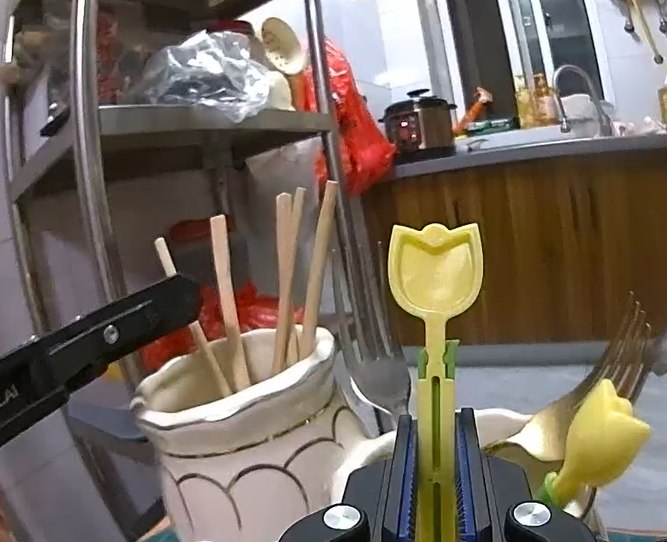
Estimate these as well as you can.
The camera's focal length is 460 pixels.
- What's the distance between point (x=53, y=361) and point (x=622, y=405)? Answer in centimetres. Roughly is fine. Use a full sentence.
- The real-world distance between point (x=53, y=361) and point (x=622, y=405) is approximately 15 centimetres.
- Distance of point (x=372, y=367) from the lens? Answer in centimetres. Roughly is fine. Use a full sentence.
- Point (x=372, y=367) lies at roughly 16 centimetres from the camera.
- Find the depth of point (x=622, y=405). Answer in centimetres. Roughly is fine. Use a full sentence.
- In camera coordinates, point (x=622, y=405) has a depth of 9 centimetres.
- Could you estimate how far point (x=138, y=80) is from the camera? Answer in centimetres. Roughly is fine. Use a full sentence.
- Along the camera's viewing axis, point (x=138, y=80) is 64 centimetres out.
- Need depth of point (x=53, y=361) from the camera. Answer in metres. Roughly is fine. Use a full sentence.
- Point (x=53, y=361) has a depth from the camera of 0.11 metres.
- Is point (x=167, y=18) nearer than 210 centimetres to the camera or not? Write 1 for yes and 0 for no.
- 1
